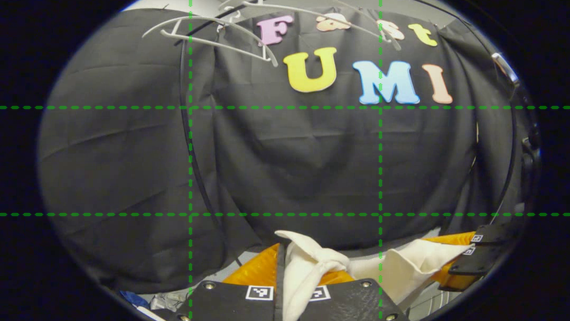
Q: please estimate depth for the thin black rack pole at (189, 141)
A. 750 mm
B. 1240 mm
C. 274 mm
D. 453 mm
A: D
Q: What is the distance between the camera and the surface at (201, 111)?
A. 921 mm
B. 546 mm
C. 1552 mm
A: A
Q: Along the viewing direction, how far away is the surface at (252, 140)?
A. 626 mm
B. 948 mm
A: B
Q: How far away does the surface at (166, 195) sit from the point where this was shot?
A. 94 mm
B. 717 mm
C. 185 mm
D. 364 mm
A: B
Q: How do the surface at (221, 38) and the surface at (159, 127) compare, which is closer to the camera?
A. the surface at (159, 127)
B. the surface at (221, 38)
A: A
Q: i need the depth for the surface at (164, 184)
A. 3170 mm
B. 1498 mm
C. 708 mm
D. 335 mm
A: C
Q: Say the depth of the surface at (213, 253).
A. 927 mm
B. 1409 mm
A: A
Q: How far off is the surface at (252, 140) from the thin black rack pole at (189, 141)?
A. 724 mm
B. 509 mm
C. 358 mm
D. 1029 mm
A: B
